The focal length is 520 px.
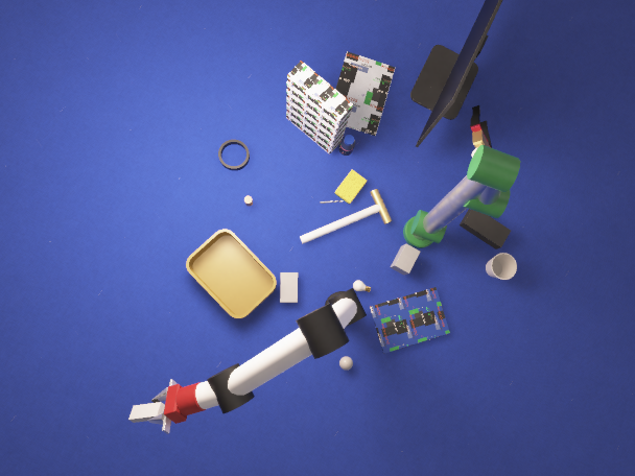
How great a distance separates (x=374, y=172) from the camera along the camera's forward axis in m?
1.642

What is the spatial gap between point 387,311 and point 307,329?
0.620 metres

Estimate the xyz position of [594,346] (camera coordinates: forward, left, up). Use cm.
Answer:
(161.0, -88.3, -34.5)

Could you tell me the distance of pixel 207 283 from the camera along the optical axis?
1559 mm

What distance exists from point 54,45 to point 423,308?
136.6cm

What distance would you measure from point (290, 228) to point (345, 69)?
54.1 cm

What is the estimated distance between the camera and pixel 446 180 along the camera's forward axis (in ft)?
5.429

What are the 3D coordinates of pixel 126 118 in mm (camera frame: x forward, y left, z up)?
(1616, 570, 359)

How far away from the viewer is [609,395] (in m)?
1.590

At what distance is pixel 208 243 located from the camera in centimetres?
152.2

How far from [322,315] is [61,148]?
1.050 meters

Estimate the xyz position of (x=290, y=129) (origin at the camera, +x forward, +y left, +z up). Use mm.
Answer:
(1644, 81, 337)

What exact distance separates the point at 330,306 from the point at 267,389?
62.4 cm

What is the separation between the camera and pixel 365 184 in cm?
163.5

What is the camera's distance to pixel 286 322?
1560 mm

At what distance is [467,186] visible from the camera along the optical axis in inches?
45.49

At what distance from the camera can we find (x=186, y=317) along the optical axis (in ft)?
5.066
